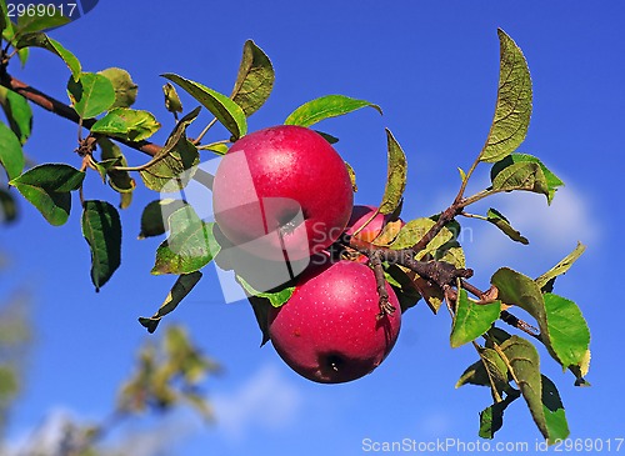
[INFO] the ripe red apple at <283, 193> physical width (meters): 0.066
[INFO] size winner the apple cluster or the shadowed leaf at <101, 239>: apple cluster
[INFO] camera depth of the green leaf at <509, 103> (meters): 0.557
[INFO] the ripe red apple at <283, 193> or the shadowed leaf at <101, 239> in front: ripe red apple
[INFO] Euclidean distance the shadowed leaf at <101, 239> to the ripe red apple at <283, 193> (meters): 0.137
